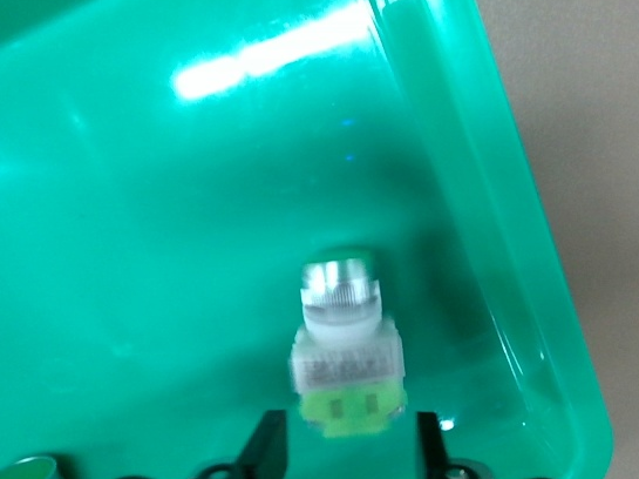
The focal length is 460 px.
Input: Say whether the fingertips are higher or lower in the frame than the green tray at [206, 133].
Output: lower
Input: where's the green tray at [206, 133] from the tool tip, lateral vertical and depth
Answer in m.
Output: left: 0.049, up: 0.108, forward: 0.001
